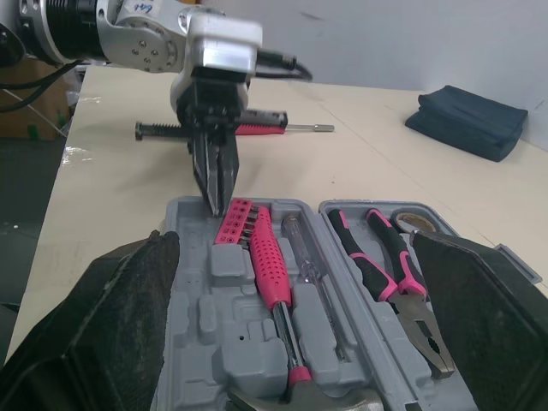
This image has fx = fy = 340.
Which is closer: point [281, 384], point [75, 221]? point [281, 384]
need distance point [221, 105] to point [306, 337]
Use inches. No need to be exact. 6
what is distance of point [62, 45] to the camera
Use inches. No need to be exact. 11
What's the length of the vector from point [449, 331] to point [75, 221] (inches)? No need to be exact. 11
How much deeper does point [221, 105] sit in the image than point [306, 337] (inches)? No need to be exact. 2
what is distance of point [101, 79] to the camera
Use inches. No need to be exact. 21
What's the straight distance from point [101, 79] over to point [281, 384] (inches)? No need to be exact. 22
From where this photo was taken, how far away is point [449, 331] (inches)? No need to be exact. 3
